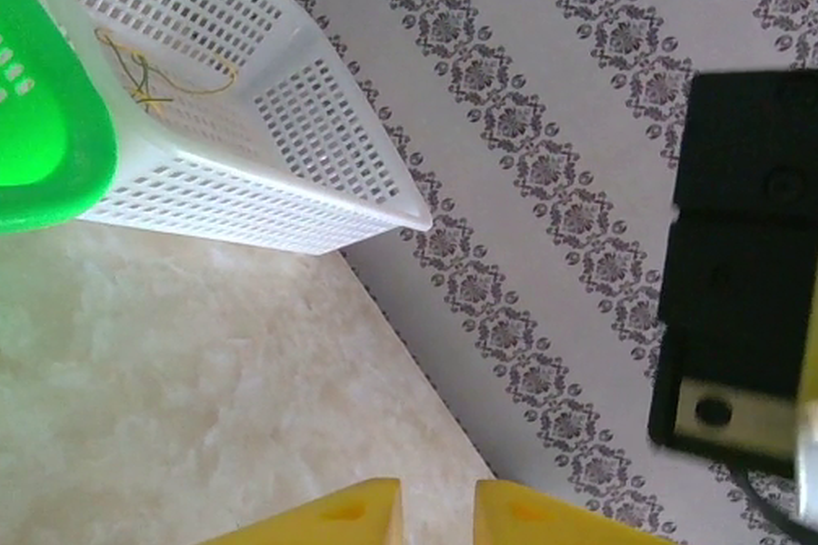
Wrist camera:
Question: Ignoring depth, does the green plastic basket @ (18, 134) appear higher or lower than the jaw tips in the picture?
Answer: higher

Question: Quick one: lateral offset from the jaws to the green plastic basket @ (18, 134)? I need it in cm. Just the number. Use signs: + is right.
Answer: -17.0

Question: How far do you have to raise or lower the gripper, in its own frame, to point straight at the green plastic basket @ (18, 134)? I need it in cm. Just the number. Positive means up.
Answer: 1.1

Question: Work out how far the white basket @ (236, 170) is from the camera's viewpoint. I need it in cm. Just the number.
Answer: 31.8

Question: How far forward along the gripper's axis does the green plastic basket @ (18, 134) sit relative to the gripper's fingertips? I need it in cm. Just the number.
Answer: 18.6

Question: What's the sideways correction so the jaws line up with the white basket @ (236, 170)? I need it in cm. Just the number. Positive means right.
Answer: -10.0

